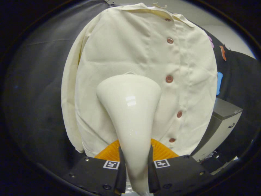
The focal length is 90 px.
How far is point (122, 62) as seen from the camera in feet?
0.48

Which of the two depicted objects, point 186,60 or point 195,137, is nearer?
point 186,60

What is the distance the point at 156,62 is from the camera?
0.15 meters

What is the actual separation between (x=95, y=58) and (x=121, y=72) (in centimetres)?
5.8

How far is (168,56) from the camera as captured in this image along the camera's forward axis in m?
0.15

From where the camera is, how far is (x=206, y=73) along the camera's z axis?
0.506ft

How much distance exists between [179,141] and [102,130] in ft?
0.63

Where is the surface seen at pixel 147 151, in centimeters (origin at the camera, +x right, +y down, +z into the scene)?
(2.0, 7.7, 9.0)

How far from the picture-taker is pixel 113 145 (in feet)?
0.35

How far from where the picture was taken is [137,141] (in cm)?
9.5

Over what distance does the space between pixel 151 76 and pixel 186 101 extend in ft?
0.33

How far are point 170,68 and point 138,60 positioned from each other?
6.3 centimetres

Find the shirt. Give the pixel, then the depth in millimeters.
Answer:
(129,54), 145 millimeters

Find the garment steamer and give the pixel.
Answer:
[131, 108]

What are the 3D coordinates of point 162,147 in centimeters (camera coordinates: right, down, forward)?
(4.1, 7.4, 9.5)

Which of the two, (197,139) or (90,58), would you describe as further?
(197,139)

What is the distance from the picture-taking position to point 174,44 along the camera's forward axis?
0.455ft

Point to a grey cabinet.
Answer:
(219, 128)

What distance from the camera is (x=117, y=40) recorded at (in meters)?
0.14

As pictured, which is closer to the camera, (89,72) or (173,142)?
(89,72)
